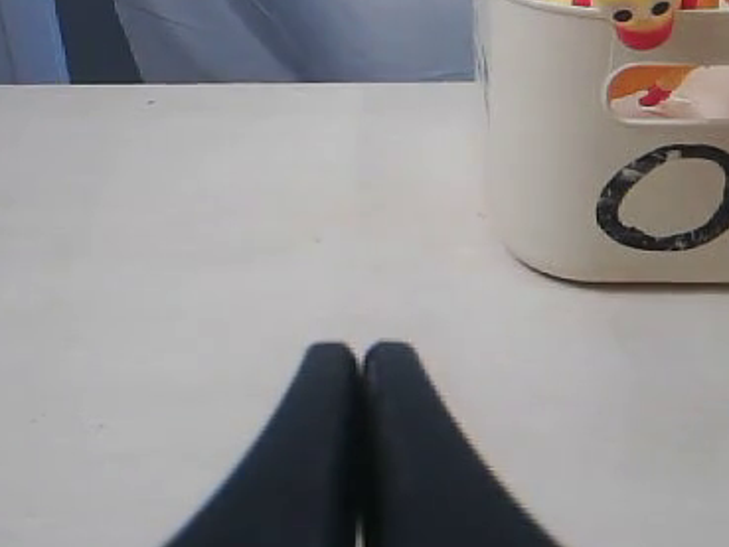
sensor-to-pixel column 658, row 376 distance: 0.424m
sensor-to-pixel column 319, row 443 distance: 0.093m
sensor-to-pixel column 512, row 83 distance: 0.435m
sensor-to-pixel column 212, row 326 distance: 0.458m
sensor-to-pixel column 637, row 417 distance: 0.403m
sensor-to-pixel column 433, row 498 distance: 0.084m
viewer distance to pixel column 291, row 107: 0.655m
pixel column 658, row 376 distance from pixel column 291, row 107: 0.328m
